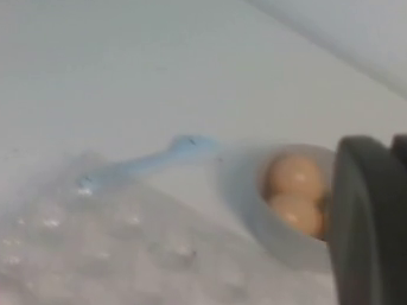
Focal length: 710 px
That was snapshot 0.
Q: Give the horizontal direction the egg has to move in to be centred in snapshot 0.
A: left
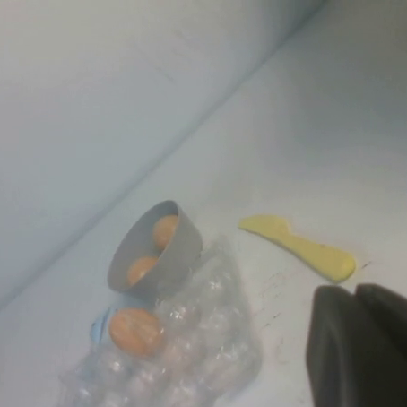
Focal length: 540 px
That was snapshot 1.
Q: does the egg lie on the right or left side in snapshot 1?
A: left
